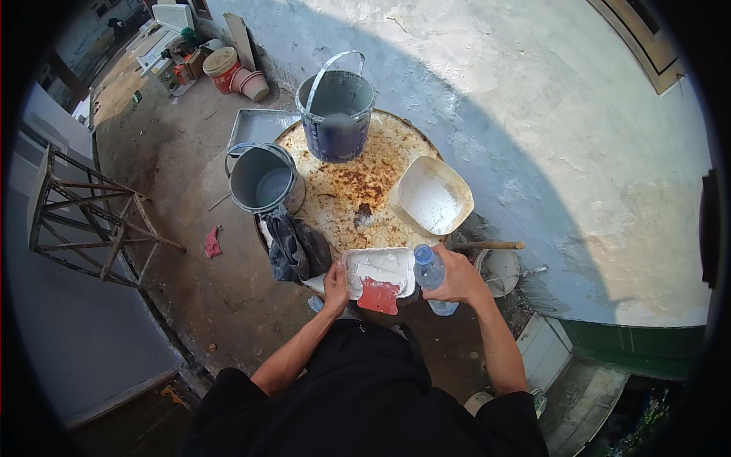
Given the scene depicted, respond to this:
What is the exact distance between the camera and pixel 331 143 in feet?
1.75

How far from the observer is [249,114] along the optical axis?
41.66 inches

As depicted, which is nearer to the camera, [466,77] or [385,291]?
[385,291]

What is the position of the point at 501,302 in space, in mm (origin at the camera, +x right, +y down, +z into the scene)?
(1086, 570, 1529)

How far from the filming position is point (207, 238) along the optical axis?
1.40m

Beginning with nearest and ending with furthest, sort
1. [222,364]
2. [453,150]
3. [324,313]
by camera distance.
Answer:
[324,313], [453,150], [222,364]

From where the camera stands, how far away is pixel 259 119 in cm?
105.8

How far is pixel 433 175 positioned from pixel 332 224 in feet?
0.97

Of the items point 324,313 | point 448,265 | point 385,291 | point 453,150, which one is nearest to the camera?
point 448,265

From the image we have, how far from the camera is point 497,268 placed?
136.7 centimetres

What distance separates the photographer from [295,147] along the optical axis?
634 millimetres

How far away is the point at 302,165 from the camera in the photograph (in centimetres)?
62.6

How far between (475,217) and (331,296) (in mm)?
1145

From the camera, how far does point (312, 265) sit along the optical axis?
508 millimetres

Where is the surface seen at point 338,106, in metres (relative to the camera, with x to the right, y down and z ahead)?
(-0.072, -0.356, 0.607)

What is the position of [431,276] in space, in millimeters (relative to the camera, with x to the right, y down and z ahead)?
(123, 85, 400)

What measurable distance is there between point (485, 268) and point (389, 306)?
1.29 meters

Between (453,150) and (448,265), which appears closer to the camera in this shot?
(448,265)

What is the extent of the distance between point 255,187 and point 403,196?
40.3 cm

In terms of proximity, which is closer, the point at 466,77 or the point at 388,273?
the point at 388,273

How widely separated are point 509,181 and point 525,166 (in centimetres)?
13.5

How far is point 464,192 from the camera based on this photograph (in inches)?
21.17

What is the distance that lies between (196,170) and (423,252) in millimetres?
1917
